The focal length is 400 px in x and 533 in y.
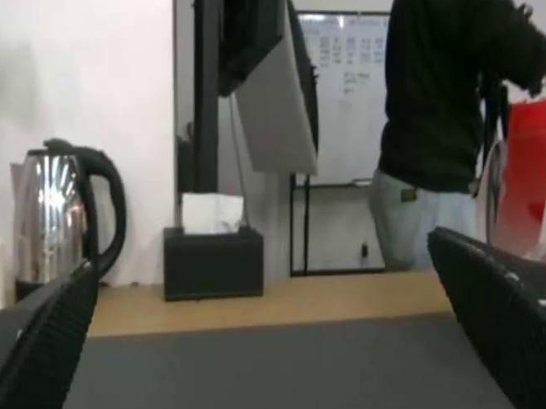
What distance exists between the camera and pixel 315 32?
3.173m

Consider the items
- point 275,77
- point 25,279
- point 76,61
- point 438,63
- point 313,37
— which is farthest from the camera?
point 313,37

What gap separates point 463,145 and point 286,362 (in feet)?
3.527

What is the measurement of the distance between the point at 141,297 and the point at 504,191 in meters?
0.637

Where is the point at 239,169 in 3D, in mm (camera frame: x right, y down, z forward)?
(-274, -203, 3288)

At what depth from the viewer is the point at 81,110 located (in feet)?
2.719

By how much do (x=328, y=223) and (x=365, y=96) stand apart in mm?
806

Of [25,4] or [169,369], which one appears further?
[25,4]

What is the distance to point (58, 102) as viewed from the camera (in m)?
0.817

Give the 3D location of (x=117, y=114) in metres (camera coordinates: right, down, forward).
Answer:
(-0.336, -0.145, 0.847)

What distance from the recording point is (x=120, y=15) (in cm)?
83.1

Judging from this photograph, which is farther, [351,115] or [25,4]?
[351,115]

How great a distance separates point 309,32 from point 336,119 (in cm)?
54.1

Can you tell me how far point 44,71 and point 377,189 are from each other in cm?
114.5

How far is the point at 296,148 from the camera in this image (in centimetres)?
206.3

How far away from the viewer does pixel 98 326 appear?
2.143ft

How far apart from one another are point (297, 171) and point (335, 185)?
4.174 ft

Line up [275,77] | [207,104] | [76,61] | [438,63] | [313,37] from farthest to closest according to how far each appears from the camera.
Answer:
[313,37]
[275,77]
[438,63]
[207,104]
[76,61]

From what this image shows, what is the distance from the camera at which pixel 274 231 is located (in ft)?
11.367

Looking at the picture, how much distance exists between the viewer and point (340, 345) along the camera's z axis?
0.630 meters

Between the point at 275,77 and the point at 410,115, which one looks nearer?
the point at 410,115

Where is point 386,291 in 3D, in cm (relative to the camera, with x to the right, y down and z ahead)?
(24.2, 14.3, 89.5)

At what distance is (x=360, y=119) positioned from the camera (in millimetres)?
3257
